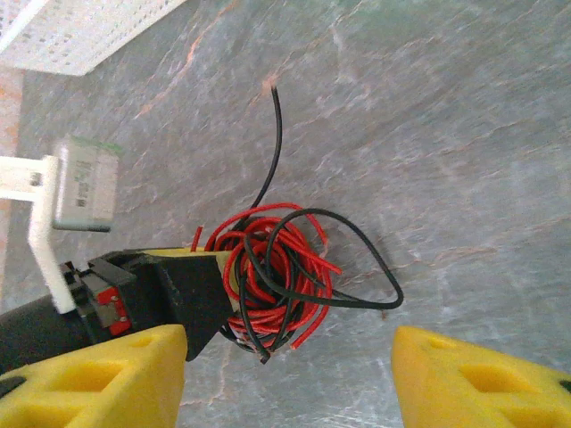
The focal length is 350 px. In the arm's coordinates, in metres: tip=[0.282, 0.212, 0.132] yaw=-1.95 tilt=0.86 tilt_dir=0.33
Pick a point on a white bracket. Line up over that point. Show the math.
White bracket: pixel (28, 180)
Spot straight below the gripper: (422, 305)
Error right in the picture ≈ -0.119 m
Error up in the picture ≈ 0.057 m
Picture right, in the arm's axes = (cos(yaw), sin(yaw)) = (cos(-1.95), sin(-1.95)) = (-0.370, -0.929)
Picture up, in the arm's axes = (-sin(yaw), cos(yaw)) = (0.929, -0.370)
Move = error right × picture right + error up × picture up = -0.119 × (-0.370, -0.929) + 0.057 × (0.929, -0.370) = (0.097, 0.089) m
New position = tip + move = (0.282, 0.212) + (0.097, 0.089) = (0.379, 0.301) m
Distance to move = √(0.097² + 0.089²) = 0.132 m
Lined up to begin with (within 0.02 m)? 0.132 ≥ 0.02, so no
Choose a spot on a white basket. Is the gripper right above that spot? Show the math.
White basket: pixel (52, 36)
Spot straight below the gripper: (422, 305)
Error right in the picture ≈ -0.313 m
Error up in the picture ≈ 0.246 m
Picture right, in the arm's axes = (cos(yaw), sin(yaw)) = (cos(-1.95), sin(-1.95)) = (-0.370, -0.929)
Picture up, in the arm's axes = (-sin(yaw), cos(yaw)) = (0.929, -0.370)
Move = error right × picture right + error up × picture up = -0.313 × (-0.370, -0.929) + 0.246 × (0.929, -0.370) = (0.344, 0.200) m
New position = tip + move = (0.282, 0.212) + (0.344, 0.200) = (0.626, 0.412) m
Distance to move = √(0.344² + 0.200²) = 0.398 m
Lined up (within 0.02 m)? 0.398 ≥ 0.02, so no
